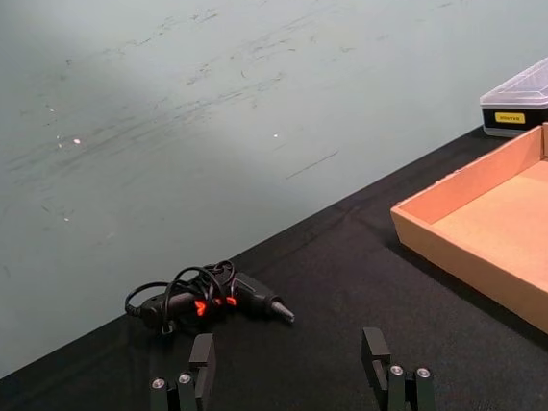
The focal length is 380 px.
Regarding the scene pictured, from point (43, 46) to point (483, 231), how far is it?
0.642 meters

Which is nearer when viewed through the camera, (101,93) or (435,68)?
(101,93)

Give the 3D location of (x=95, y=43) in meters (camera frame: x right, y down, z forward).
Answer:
(-0.280, -0.254, 0.583)

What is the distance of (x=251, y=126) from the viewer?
2.297 feet

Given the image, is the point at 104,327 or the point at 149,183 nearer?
the point at 104,327

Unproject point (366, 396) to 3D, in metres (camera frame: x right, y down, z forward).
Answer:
(0.060, 0.123, 0.247)

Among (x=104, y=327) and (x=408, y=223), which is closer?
(x=408, y=223)

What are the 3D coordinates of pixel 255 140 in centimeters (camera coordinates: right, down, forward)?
(-3.5, -12.2, 71.1)

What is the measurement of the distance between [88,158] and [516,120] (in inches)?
24.90

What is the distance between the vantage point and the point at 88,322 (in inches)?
28.57

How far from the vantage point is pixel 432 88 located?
794 mm

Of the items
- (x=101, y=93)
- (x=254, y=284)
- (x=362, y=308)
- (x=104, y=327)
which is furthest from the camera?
(x=101, y=93)

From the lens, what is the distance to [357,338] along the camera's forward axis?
0.291m

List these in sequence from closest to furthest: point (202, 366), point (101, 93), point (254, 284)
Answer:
point (202, 366)
point (254, 284)
point (101, 93)

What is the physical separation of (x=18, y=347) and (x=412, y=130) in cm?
88.8

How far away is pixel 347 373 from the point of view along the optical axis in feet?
0.879

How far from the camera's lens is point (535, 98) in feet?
1.383

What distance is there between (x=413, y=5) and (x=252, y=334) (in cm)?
69.7

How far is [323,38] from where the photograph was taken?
0.689 metres

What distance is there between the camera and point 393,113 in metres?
0.784

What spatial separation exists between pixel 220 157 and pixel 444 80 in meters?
0.505

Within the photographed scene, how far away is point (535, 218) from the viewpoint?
328 millimetres

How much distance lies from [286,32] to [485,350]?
0.594 meters
